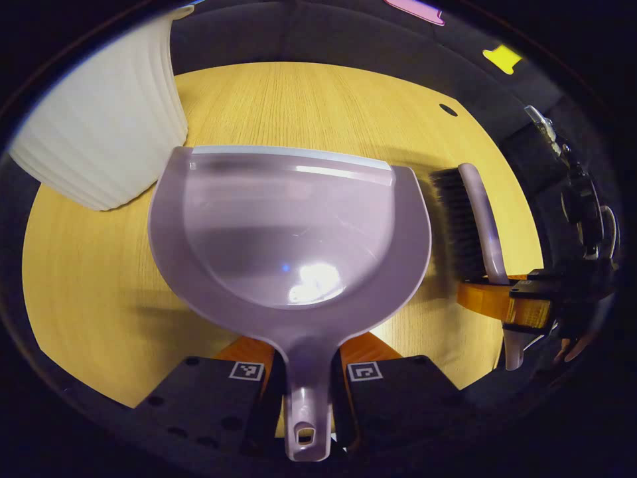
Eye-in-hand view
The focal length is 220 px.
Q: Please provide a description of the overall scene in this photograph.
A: A gripper in the foreground holds a pale purple dustpan by its handle above a light wooden surface. To the right, a second gripper with orange fingers holds a matching brush with dark bristles. A white ribbed object stands at the upper left, and the surroundings are dark.
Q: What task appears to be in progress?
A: It appears that a surface is being swept, or is about to be swept, with a handheld brush and pan.
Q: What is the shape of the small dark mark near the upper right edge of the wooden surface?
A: It is oval.
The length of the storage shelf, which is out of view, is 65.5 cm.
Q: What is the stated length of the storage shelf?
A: 65.5 cm
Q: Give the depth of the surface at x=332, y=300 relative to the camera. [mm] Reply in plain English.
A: By my estimate, the surface at x=332, y=300 is 142 millimetres from the camera.
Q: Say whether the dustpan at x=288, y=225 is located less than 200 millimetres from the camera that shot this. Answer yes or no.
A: yes
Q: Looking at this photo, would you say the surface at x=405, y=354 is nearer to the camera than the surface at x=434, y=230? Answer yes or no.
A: yes
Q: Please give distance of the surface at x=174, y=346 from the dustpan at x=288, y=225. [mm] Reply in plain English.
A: The actual distance between the surface at x=174, y=346 and the dustpan at x=288, y=225 is close to 158 millimetres.
